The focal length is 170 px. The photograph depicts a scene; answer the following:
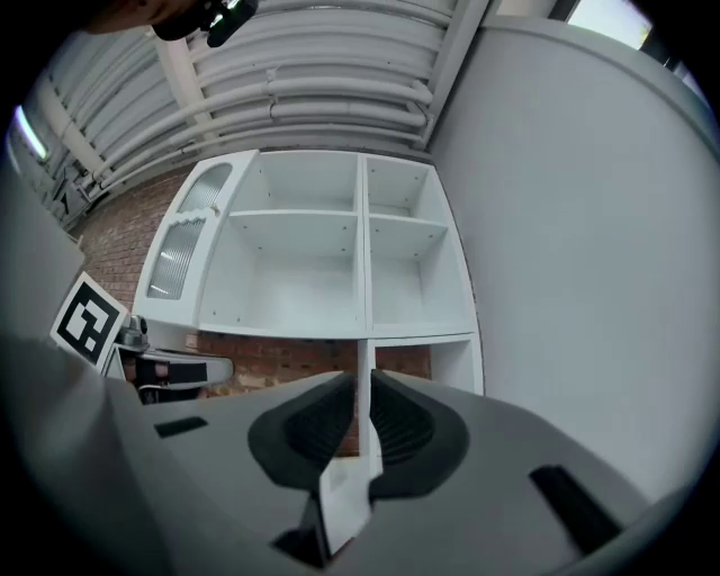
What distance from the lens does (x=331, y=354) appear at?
2.022ft

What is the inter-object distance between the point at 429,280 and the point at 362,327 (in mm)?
379

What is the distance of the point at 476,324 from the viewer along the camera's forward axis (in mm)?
401

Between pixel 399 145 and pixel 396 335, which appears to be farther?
pixel 399 145

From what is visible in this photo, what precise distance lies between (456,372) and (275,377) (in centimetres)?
62.7

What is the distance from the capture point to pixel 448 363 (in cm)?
46.7

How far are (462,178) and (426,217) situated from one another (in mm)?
563

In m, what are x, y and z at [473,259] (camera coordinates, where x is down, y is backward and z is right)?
(-0.145, -0.830, 0.600)

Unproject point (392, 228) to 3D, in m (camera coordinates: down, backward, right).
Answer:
(-0.179, -0.513, 0.090)

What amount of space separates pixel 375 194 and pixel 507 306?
78.0 cm

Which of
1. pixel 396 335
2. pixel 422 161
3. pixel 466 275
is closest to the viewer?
pixel 396 335

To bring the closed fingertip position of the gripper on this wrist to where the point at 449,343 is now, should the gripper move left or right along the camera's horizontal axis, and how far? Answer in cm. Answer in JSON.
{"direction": "right", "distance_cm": 27.2}

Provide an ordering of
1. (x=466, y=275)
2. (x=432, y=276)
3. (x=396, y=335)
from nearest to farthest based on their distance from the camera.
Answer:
(x=396, y=335)
(x=466, y=275)
(x=432, y=276)

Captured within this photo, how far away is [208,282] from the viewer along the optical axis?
34.8 cm

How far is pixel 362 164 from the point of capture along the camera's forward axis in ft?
1.786

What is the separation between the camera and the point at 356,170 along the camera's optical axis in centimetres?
62.0

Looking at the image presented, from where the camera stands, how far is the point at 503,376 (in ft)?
1.857

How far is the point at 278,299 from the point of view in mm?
590

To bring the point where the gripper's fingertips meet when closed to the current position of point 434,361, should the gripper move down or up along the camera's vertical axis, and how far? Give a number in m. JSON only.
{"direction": "down", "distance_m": 0.216}

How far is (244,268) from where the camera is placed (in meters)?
0.528

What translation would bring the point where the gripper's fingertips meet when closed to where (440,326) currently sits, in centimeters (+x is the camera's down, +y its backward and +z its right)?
(4.7, -27.9, 19.4)

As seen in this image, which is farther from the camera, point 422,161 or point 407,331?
point 422,161

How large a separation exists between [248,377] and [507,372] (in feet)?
3.503

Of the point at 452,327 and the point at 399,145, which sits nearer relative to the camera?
the point at 452,327

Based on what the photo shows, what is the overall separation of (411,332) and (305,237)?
0.443 metres

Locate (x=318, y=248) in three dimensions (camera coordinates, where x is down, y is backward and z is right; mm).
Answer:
(-141, -613, -166)

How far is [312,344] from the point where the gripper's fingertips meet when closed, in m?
0.573
